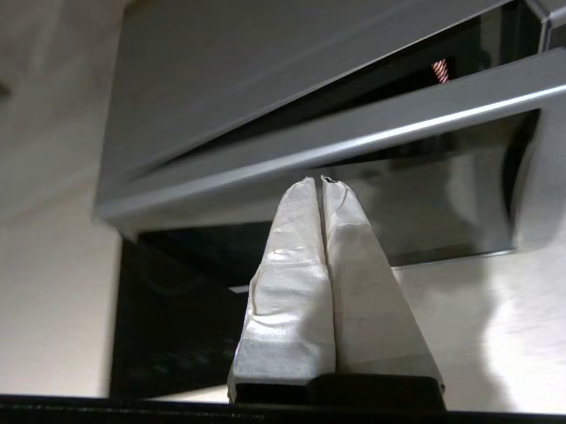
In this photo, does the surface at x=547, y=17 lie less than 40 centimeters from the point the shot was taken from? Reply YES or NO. YES
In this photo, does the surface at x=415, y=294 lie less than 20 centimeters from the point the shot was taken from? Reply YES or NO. NO
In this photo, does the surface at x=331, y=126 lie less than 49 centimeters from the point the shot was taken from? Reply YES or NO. YES
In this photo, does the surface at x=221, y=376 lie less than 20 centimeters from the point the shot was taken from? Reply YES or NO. NO
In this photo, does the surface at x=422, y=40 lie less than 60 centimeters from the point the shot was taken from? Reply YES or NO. YES
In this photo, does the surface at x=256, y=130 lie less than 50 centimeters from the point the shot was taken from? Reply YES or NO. YES
